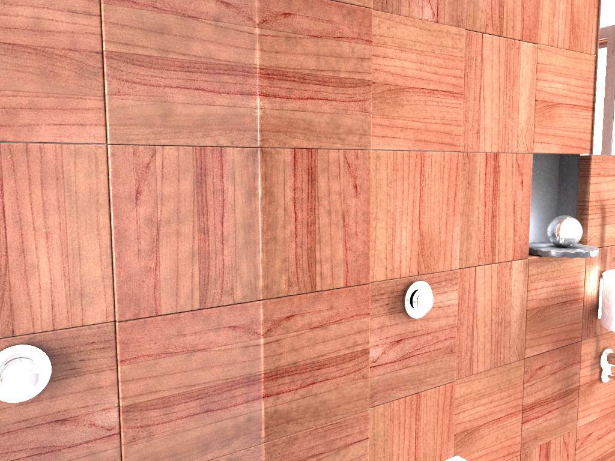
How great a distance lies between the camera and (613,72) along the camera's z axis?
0.49 meters

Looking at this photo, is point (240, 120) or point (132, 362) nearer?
point (132, 362)

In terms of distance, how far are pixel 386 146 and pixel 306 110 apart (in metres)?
0.22

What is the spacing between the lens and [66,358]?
927 millimetres

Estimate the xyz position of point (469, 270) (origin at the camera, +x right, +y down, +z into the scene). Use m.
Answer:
(0.20, 0.05, 0.65)

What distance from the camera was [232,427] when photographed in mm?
1110

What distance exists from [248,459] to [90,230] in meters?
0.59

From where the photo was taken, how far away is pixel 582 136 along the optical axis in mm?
522

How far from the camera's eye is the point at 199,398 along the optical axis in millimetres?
1064

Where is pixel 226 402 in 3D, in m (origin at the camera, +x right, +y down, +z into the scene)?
(-0.17, 0.35, 1.10)

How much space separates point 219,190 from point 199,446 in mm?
517

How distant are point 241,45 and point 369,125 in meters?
0.39

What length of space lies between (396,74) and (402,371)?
0.42 metres

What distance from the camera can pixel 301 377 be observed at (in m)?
1.00

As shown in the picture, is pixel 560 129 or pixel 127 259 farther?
pixel 127 259

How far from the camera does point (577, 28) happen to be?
519 millimetres

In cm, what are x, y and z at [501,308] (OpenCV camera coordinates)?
(22, 9, 61)

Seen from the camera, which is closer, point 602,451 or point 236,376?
point 602,451

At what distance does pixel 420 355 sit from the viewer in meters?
0.73

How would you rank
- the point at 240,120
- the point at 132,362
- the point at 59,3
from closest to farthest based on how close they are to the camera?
the point at 59,3 → the point at 132,362 → the point at 240,120

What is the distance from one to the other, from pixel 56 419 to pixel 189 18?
756 millimetres

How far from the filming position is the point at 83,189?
0.92 meters

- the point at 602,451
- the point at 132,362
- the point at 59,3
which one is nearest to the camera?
the point at 602,451
